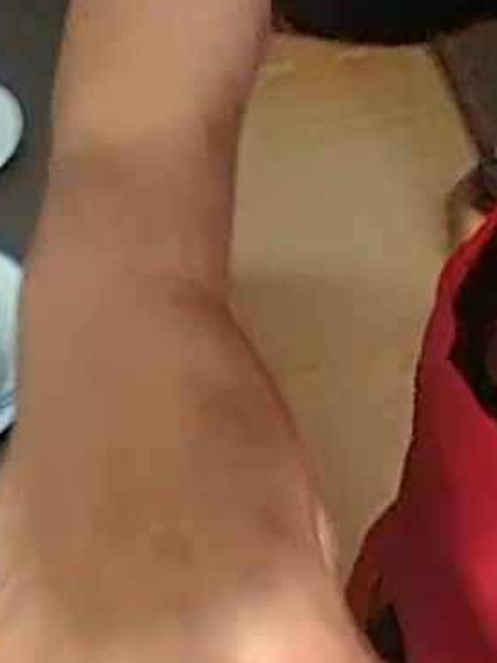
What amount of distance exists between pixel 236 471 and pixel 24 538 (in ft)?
0.148

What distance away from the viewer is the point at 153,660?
199 mm

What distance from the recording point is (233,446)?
0.229 meters

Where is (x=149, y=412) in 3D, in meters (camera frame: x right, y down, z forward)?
(-0.022, 0.017, 0.236)

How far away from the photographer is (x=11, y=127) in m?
0.702

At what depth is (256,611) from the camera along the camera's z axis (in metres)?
0.206

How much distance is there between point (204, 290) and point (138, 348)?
0.079ft

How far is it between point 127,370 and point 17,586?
0.053 metres

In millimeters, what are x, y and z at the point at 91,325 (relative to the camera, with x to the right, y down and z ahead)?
(-37, -2, 250)

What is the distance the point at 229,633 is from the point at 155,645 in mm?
14

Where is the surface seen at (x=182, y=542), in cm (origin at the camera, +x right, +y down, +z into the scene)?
(-1.3, 4.0, 21.4)

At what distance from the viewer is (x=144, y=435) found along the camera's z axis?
231mm

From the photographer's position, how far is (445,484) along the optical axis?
27.0cm

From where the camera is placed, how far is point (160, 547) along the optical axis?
0.213m

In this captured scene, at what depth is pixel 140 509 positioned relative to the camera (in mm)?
218

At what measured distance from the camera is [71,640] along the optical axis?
0.203 metres
